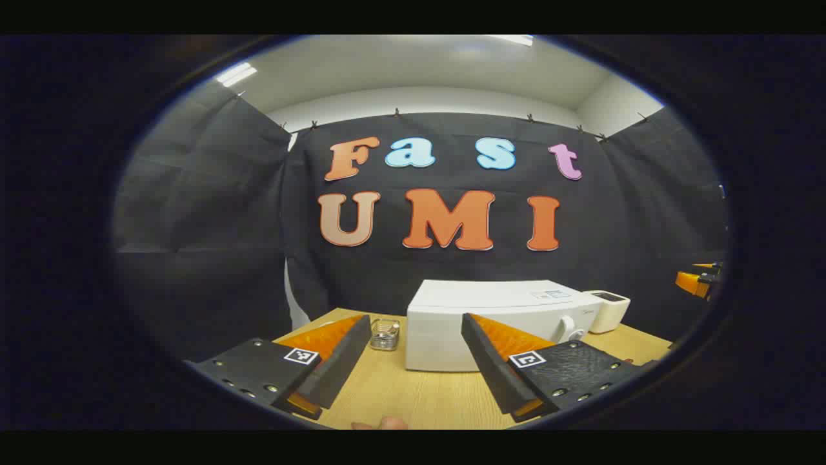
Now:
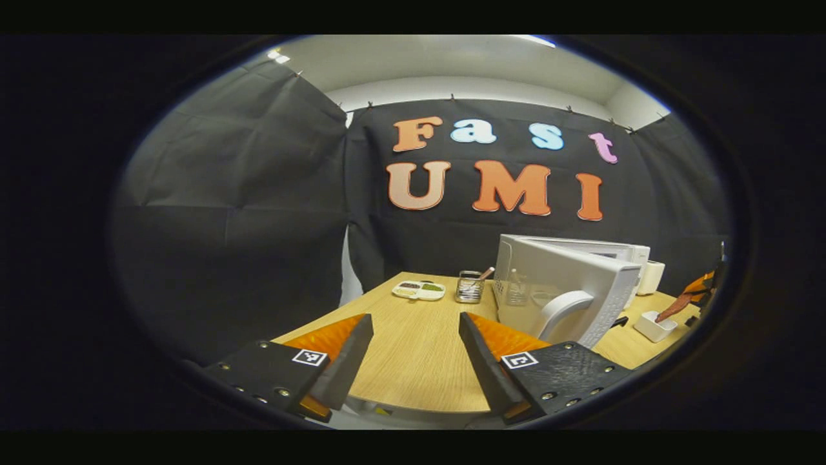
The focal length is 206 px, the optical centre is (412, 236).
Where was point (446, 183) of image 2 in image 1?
[375, 217]
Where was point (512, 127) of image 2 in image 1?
[456, 145]
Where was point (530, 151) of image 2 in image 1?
[473, 173]
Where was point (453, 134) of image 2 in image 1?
[388, 158]
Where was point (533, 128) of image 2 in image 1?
[480, 144]
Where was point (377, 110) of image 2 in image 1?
[318, 131]
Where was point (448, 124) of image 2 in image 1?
[385, 145]
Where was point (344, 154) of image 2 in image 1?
[281, 182]
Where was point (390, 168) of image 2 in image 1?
[321, 199]
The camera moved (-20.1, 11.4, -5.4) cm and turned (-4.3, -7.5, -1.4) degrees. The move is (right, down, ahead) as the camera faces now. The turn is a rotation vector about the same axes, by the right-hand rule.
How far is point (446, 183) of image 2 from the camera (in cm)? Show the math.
Match in image 1: (375, 217)
Lens distortion: too large to triangulate
Depth by eye ≈ 93.4 cm
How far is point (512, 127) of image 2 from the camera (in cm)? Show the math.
Match in image 1: (456, 145)
Lens distortion: too large to triangulate
Depth by eye ≈ 84.7 cm
